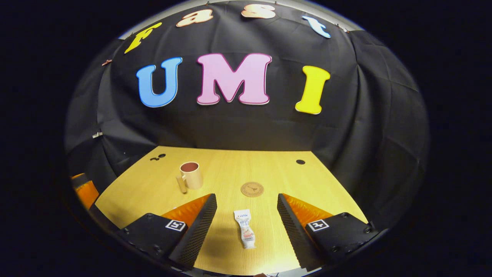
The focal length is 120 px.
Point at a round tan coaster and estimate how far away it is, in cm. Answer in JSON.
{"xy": [252, 189], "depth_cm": 44.7}
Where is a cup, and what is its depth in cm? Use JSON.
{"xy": [191, 175], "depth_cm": 39.5}
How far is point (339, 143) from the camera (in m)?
0.67
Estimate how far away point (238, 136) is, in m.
0.70
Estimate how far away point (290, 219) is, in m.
0.09
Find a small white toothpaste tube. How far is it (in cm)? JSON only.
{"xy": [245, 228], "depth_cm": 26.9}
